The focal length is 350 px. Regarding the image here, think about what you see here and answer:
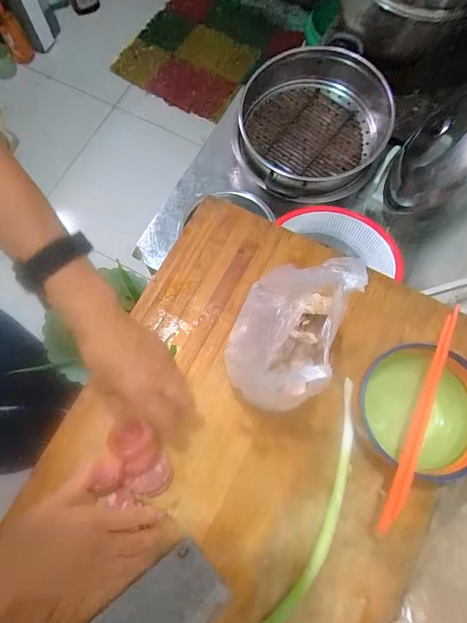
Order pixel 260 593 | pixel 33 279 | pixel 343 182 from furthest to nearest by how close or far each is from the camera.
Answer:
pixel 343 182 → pixel 260 593 → pixel 33 279

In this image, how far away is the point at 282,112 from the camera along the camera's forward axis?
89.6 centimetres

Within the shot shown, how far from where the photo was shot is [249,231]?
0.504 meters

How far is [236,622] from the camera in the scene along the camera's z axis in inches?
14.26

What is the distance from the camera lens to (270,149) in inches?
34.79

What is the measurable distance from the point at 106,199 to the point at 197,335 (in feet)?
4.749

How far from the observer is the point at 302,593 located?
0.373 m

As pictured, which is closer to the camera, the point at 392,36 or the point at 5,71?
the point at 392,36

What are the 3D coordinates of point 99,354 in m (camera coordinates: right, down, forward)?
(-0.125, 0.040, 0.306)

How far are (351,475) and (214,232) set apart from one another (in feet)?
1.169

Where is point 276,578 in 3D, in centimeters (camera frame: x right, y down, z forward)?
(4.5, 29.2, 37.8)

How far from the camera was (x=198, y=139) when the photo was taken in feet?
4.556

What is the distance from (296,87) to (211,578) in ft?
3.331

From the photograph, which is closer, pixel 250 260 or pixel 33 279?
pixel 33 279

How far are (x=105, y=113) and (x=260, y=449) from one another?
1.544 metres

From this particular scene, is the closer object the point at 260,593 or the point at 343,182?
the point at 260,593

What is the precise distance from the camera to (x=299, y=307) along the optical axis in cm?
36.4

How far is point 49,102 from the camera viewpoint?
1.447m

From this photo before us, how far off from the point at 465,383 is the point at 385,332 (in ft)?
0.341

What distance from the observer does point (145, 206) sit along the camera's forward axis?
5.384 ft

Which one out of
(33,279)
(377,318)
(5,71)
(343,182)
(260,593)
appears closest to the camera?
(33,279)

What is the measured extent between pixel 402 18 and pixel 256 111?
1.112 ft

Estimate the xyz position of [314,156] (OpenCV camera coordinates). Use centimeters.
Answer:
(18.4, -37.0, 87.7)
